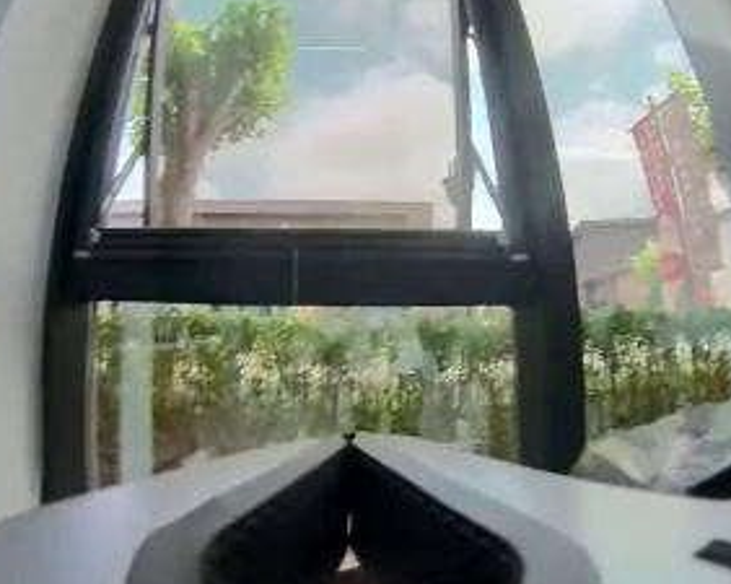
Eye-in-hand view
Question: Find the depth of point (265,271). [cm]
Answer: approximately 64.9 centimeters

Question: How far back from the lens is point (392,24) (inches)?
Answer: approximately 32.3 inches

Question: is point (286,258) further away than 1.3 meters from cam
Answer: no

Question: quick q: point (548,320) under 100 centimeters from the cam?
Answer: yes

